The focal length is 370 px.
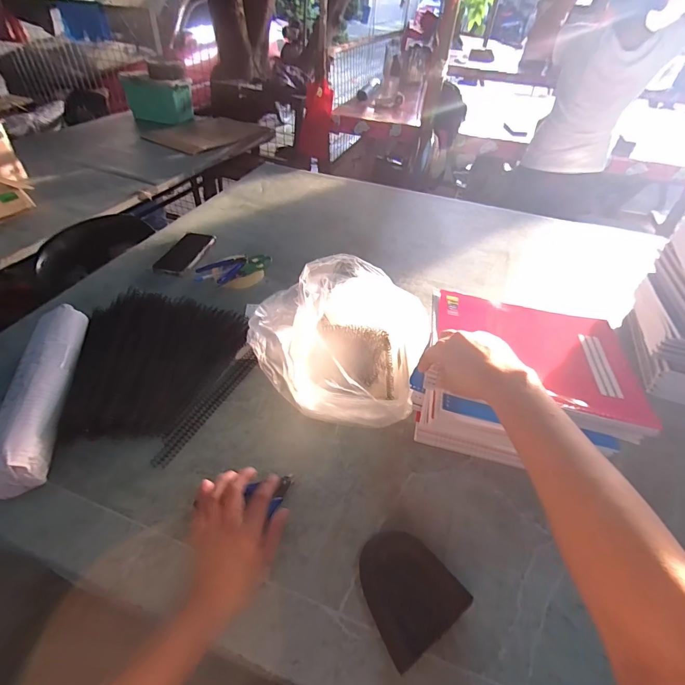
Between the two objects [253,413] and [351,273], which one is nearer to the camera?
[253,413]

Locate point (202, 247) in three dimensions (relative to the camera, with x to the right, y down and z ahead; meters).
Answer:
(-0.335, -0.227, 0.877)

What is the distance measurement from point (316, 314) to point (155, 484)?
0.339m

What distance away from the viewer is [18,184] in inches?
49.25

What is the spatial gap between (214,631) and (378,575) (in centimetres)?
16.9

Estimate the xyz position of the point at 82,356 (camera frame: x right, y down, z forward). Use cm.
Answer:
(-41.8, 2.3, 59.0)

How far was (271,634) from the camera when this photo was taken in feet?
1.229

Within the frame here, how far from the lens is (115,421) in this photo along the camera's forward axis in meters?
0.511

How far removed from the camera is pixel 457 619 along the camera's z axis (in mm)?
385

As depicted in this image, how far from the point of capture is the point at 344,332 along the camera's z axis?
67.0 cm

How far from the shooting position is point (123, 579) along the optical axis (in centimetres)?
41.6

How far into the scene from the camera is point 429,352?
434mm

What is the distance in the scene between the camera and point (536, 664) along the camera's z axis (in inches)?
14.39

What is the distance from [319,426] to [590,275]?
779mm

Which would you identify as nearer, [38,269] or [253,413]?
[253,413]

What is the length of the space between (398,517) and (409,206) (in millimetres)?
927

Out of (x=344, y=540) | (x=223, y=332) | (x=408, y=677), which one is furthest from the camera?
(x=223, y=332)

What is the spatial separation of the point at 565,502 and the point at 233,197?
115.8 cm

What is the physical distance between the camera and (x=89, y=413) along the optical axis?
1.672 feet

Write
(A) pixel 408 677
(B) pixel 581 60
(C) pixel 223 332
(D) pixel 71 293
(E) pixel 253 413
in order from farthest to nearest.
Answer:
(B) pixel 581 60 → (D) pixel 71 293 → (C) pixel 223 332 → (E) pixel 253 413 → (A) pixel 408 677

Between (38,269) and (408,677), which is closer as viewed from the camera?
(408,677)

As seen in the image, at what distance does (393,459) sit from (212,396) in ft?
0.960

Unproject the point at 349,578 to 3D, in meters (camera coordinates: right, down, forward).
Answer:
(0.008, 0.265, 0.411)
